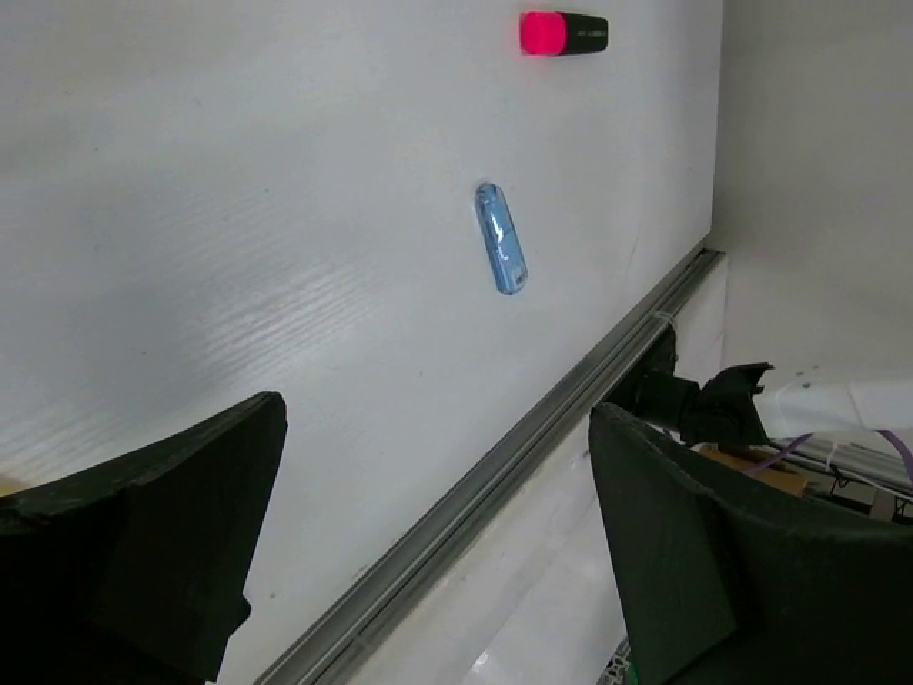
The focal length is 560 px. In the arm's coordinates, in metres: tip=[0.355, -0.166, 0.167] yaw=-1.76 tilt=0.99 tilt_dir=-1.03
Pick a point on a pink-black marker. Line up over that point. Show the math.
Pink-black marker: at (552, 34)
Where the gripper would land: (181, 318)
Error right in the image: about 0.259 m
Error up in the image: about 0.153 m
Image right, in the arm's axes = (cos(yaw), sin(yaw)) = (cos(-1.76), sin(-1.76)) = (-0.188, -0.982)
Image up, in the arm's axes = (-sin(yaw), cos(yaw)) = (0.982, -0.188)
Move = error right * image right + error up * image up = 0.259 * (-0.188, -0.982) + 0.153 * (0.982, -0.188) = (0.102, -0.283) m
Goal = tip + move = (0.355, -0.166) + (0.102, -0.283) = (0.457, -0.449) m
Distance to move = sqrt(0.102^2 + (-0.283)^2) = 0.301 m
Already lined up (within 0.02 m)? 0.301 >= 0.02, so no
